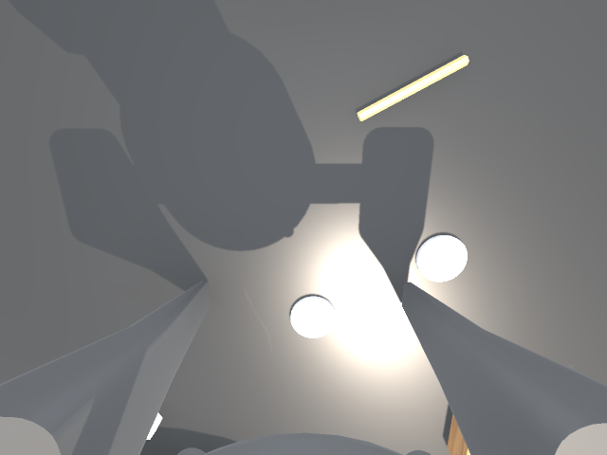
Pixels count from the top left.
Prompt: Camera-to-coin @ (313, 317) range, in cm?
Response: 12.8 centimeters

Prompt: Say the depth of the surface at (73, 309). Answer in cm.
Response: 12.9 centimeters

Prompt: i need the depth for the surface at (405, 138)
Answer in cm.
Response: 10.8 centimeters

